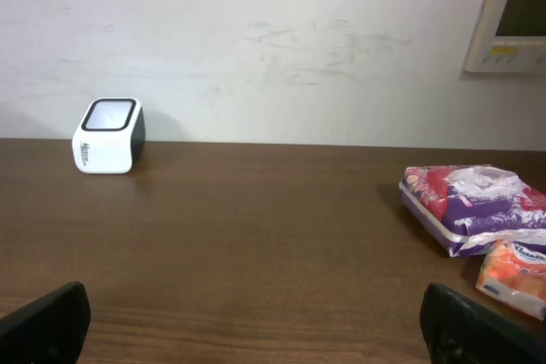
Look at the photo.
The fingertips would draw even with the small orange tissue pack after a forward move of 0.17 m.
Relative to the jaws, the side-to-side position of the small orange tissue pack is 0.25 m right.
